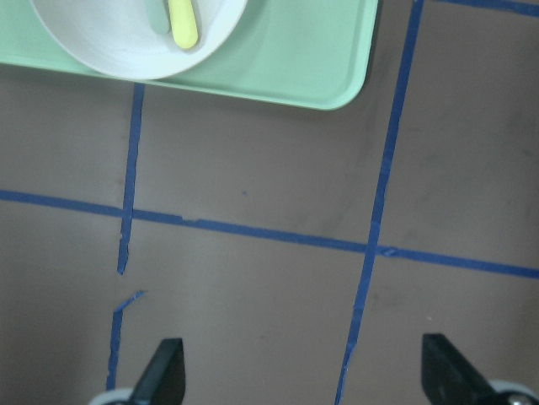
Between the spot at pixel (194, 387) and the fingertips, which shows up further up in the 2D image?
The fingertips.
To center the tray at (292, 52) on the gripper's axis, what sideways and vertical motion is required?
Right: 0.6 cm / up: 17.4 cm.
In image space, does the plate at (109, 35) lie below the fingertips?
Nope.
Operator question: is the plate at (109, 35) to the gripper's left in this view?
Yep.
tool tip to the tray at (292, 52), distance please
27.6 cm.
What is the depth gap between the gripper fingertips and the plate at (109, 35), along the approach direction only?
21.0 cm.
